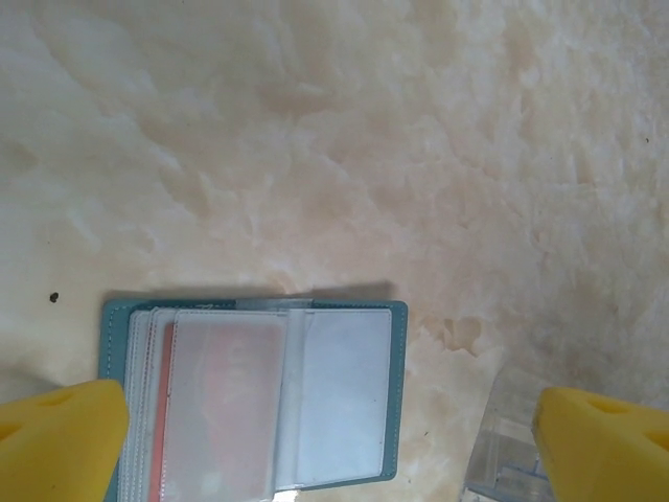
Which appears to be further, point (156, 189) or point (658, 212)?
point (658, 212)

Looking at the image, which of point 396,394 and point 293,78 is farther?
point 396,394

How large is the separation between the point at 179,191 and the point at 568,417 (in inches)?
6.67

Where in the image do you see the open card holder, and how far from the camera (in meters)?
[350, 397], 0.227 meters

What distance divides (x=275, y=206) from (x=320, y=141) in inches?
1.77

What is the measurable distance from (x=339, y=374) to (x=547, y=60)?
11.71 inches

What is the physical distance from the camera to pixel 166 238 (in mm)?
187

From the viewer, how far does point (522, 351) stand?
12.84 inches

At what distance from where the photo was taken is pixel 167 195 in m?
0.186

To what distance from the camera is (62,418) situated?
7.3cm

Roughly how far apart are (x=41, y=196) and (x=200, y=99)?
79mm

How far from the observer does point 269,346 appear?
0.669 feet

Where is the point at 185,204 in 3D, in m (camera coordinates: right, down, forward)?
(-0.066, -0.023, 0.190)

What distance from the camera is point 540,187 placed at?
330 mm

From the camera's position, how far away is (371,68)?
0.240m

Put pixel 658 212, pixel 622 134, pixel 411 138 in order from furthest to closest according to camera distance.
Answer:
pixel 658 212 > pixel 622 134 > pixel 411 138

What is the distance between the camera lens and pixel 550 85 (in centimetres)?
33.0

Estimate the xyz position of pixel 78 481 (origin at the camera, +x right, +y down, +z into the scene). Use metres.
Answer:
(-0.048, 0.044, 0.078)
